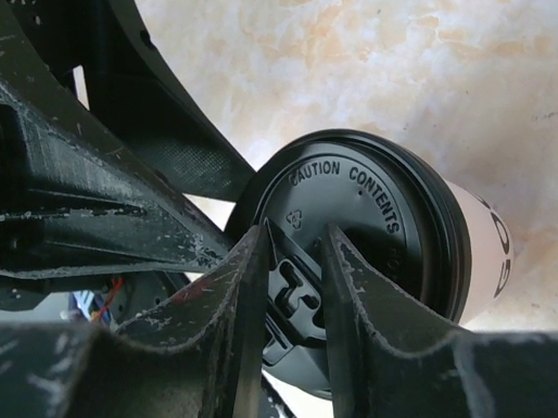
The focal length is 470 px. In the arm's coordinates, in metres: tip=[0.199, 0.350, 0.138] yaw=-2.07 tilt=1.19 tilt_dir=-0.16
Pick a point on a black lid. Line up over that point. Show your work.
Black lid: pixel (341, 178)
Going straight down, the gripper lands at: (311, 236)
Offset right in the picture ≈ 0.013 m
Offset up in the picture ≈ 0.018 m
Picture right, in the arm's axes = (cos(yaw), sin(yaw)) = (cos(-2.07), sin(-2.07)) = (-0.479, -0.878)
Picture up, in the arm's axes = (-sin(yaw), cos(yaw)) = (0.878, -0.479)
Move = offset right × picture right + offset up × picture up = 0.013 × (-0.479, -0.878) + 0.018 × (0.878, -0.479) = (0.010, -0.020) m
Goal = tip + move = (0.199, 0.350) + (0.010, -0.020) = (0.209, 0.330) m
Length of the move = √(0.010² + (-0.020)²) = 0.022 m
Lined up before moving (within 0.02 m)? 0.022 ≥ 0.02, so no
